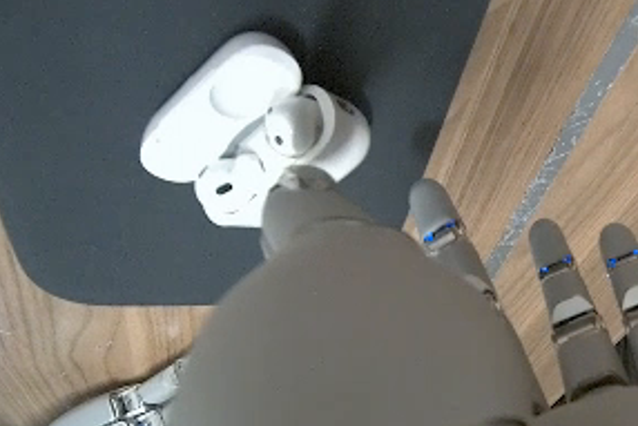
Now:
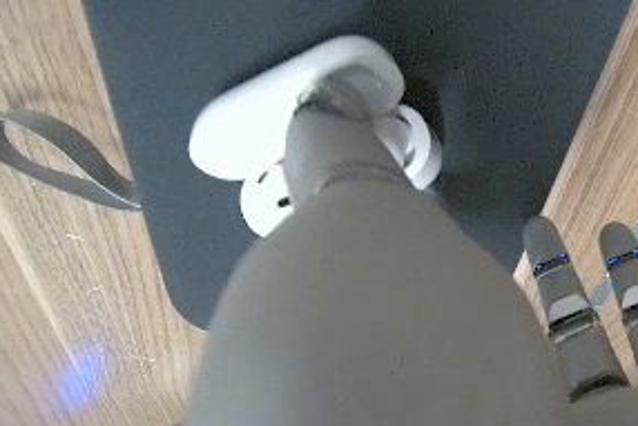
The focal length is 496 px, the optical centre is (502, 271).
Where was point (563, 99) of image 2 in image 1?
[429, 89]
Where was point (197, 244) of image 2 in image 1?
[50, 211]
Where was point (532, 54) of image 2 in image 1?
[396, 46]
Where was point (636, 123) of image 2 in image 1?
[518, 110]
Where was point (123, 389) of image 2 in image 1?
out of view
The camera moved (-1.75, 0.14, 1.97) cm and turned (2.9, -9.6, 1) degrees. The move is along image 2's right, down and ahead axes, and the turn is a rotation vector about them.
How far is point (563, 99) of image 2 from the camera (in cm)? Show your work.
Match in image 1: (429, 89)
Lens distortion: small, but non-square pixels can throw off triangulation
Estimated depth ≈ 16.9 cm
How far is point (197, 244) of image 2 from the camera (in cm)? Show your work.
Match in image 1: (50, 211)
Lens distortion: small
Corrected for the turn = (50, 211) rotated by (-2.9, 9.6, -1) degrees = (184, 248)
Shift in x = 184 - 197 = -13 px
Pixels from centre = 184 - 502 = -318 px
Depth = (focal length * move right - pixels from centre * move ahead) / shift = (496 * (-1.75) - (-318) * 1.97) / (-13) = (-868 - (-626.46)) / (-13) = -241.54 / (-13) = 18.6 cm
